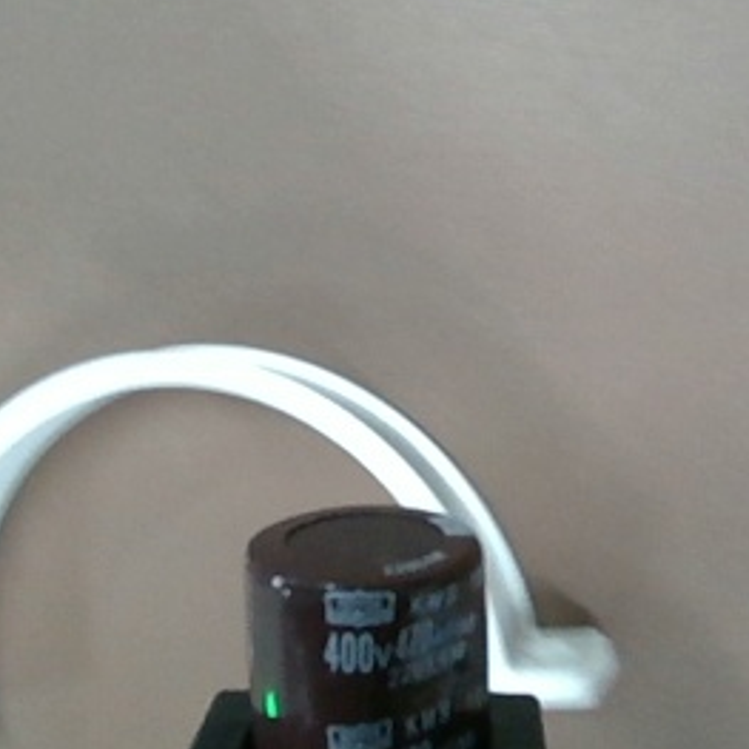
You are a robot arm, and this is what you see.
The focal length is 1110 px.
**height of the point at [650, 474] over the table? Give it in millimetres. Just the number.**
0

